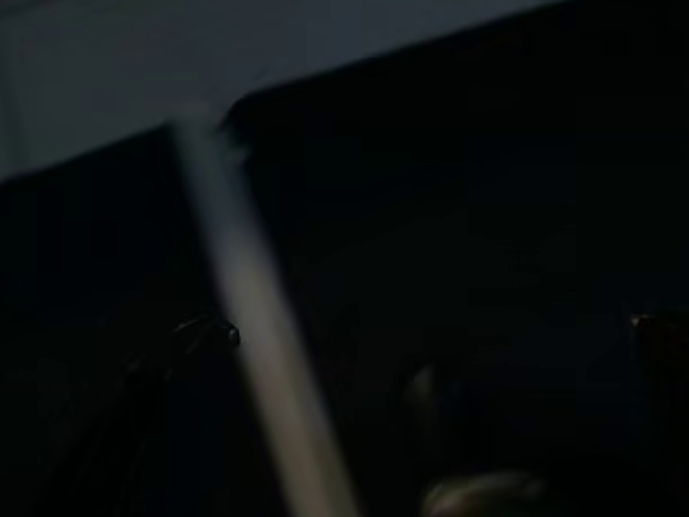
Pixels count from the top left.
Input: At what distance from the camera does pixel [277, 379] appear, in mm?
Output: 691 millimetres
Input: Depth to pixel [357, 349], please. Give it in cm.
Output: 68.0 centimetres
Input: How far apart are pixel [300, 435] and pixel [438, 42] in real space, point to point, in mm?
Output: 420 millimetres
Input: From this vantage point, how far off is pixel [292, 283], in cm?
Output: 69.6 centimetres
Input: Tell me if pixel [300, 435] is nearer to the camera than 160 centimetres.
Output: yes
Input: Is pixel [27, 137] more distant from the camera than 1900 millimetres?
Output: no
